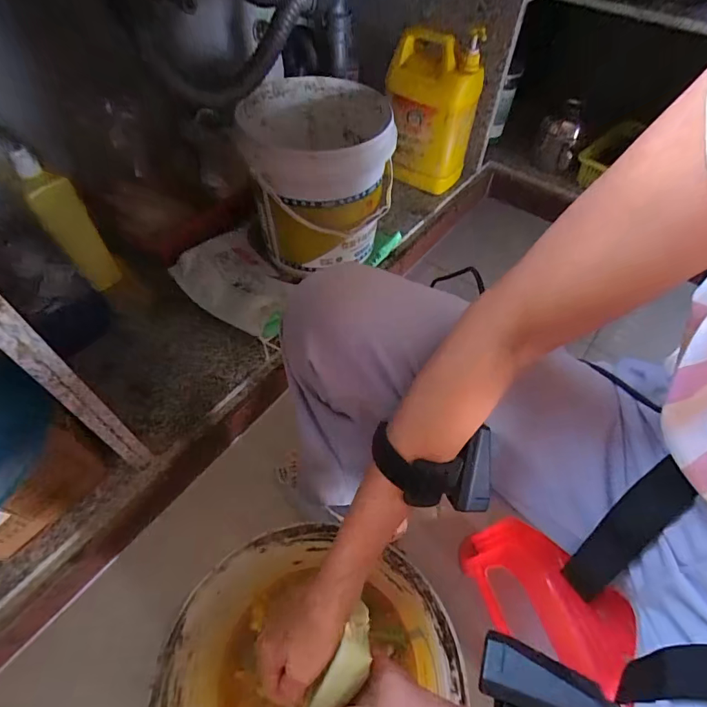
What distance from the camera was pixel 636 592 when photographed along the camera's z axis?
1.104 ft

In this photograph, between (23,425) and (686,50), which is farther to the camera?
(686,50)

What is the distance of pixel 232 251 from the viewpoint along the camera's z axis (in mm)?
858

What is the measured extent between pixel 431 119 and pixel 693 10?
52.8cm

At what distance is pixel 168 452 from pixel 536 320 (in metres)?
0.571

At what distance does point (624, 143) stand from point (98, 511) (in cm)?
132.9

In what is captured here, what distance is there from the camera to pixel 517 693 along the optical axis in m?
0.249

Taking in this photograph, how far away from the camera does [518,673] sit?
9.97 inches

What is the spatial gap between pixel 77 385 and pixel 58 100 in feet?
1.889

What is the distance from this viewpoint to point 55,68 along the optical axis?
26.19 inches

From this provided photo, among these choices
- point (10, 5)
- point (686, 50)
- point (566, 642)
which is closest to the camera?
point (566, 642)

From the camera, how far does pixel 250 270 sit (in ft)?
2.752

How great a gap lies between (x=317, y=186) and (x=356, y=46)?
40.7 centimetres

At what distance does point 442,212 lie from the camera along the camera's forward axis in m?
0.989

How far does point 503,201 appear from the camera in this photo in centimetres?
109.5

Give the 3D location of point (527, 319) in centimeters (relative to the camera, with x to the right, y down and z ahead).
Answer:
(10.2, -2.0, 24.7)

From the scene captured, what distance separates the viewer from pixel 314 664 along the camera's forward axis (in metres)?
0.299

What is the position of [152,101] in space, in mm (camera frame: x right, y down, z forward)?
(-334, -417, 706)

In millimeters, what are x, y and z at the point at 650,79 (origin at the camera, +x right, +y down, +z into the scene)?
(663, -611, 946)

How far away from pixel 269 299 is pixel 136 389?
27.8 centimetres

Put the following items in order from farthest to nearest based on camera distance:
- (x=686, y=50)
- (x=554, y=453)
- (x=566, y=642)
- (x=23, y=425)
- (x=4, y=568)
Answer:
(x=686, y=50), (x=4, y=568), (x=23, y=425), (x=566, y=642), (x=554, y=453)

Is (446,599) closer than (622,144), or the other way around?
(446,599)
